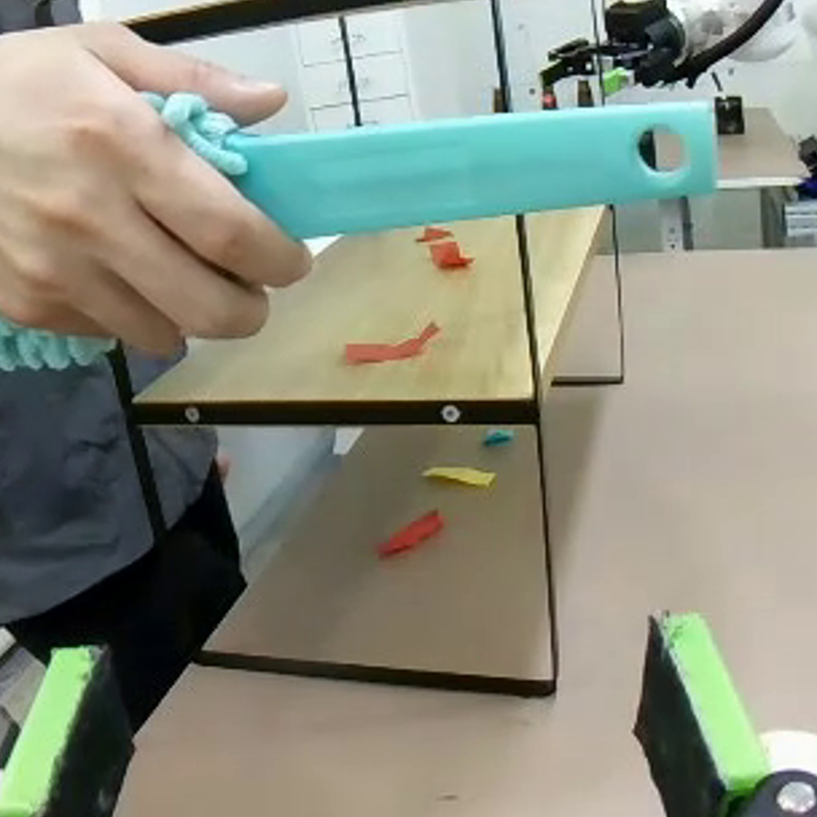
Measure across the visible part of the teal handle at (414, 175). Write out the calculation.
Real size ≈ 13.3 cm
Edges: (240, 189), (715, 152)
Size in pixels = sqrt((715 - 240)^2 + (189 - 152)^2) = 476 px
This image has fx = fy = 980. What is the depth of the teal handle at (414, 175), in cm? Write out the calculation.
Depth = focal length * real size / size in pixels = 980 * 13.3 / 476 = 27.4 cm
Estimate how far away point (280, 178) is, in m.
0.263
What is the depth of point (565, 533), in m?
0.595
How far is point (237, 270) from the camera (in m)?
0.266
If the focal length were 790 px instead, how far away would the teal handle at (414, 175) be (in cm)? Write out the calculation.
Depth = focal length * real size / size in pixels = 790 * 13.3 / 476 = 22.1 cm
